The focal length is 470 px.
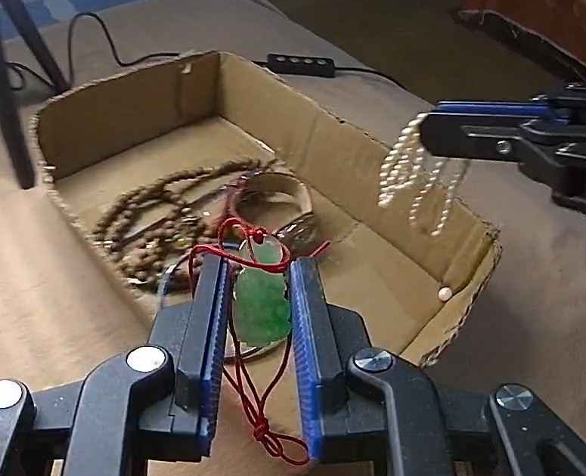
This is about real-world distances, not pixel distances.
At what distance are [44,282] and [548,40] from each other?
1.640 metres

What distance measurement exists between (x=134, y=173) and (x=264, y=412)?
19.2 centimetres

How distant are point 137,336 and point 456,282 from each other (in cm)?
19.3

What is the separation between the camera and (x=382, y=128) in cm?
41.0

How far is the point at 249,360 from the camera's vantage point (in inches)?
9.48

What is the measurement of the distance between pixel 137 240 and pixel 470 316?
21.5 centimetres

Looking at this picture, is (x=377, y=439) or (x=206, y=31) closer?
(x=377, y=439)

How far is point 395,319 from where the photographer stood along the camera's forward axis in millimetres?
272

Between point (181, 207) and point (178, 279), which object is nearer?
point (178, 279)

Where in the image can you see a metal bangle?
(280, 183)

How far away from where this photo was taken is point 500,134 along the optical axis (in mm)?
154

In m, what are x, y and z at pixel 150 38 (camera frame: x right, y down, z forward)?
(-0.156, -0.217, 0.460)

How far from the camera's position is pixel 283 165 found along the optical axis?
349 millimetres

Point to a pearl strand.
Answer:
(420, 182)

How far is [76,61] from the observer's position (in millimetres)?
412

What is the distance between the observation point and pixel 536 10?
4.261ft

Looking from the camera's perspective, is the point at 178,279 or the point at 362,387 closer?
the point at 362,387

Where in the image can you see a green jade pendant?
[262, 307]

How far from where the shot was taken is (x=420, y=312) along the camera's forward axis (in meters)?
0.278

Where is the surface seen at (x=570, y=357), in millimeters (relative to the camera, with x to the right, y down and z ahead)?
(191, 91, 275)
